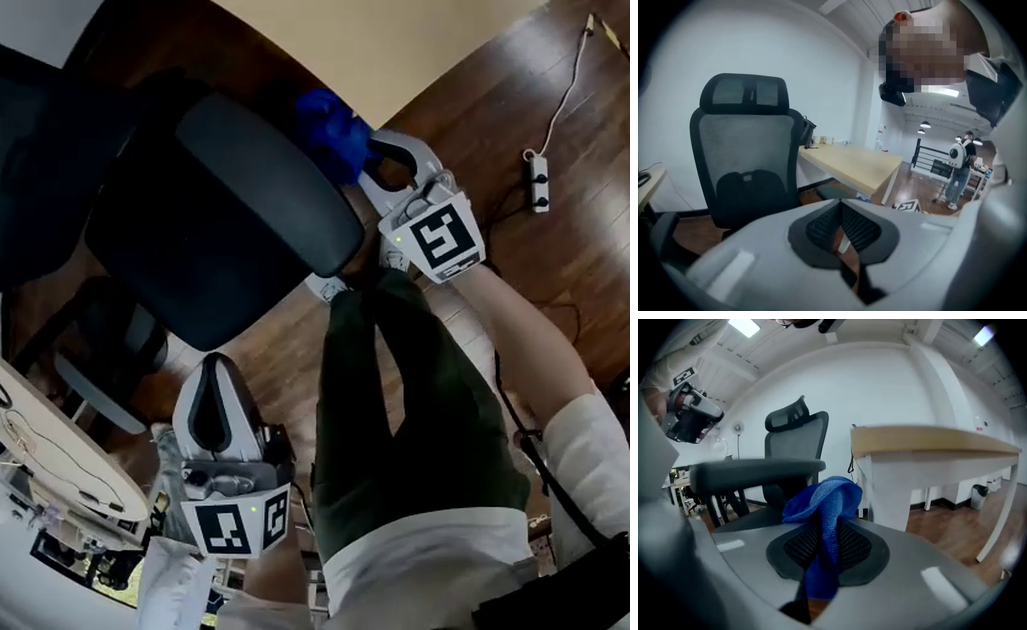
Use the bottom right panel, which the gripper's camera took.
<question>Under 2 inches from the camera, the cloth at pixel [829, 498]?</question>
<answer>no</answer>
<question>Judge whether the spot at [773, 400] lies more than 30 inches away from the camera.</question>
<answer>yes</answer>
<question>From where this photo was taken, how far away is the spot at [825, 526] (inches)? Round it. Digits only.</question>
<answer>4</answer>
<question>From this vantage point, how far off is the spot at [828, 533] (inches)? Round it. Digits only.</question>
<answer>4</answer>
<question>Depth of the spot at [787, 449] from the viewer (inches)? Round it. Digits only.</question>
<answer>19</answer>
